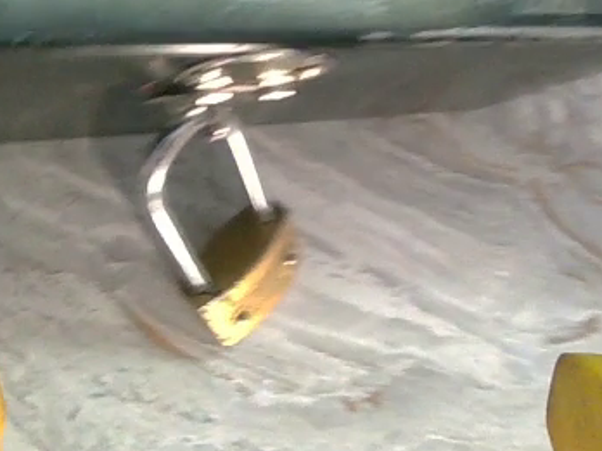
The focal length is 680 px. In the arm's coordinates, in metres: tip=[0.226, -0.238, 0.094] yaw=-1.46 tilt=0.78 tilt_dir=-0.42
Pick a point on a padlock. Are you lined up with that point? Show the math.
Padlock: at (239, 277)
Where the gripper would land if it went straight down: (127, 346)
Error right in the picture ≈ 0.017 m
Error up in the picture ≈ 0.016 m
Picture right, in the arm's axes = (cos(yaw), sin(yaw)) = (cos(-1.46), sin(-1.46)) = (0.111, -0.994)
Picture up, in the arm's axes = (-sin(yaw), cos(yaw)) = (0.994, 0.111)
Move = error right · picture right + error up · picture up = 0.017 · (0.111, -0.994) + 0.016 · (0.994, 0.111) = (0.018, -0.015) m
New position = tip + move = (0.226, -0.238) + (0.018, -0.015) = (0.244, -0.253) m
Length of the move = √(0.018² + (-0.015)²) = 0.023 m
Lined up (within 0.02 m)? 0.023 ≥ 0.02, so no
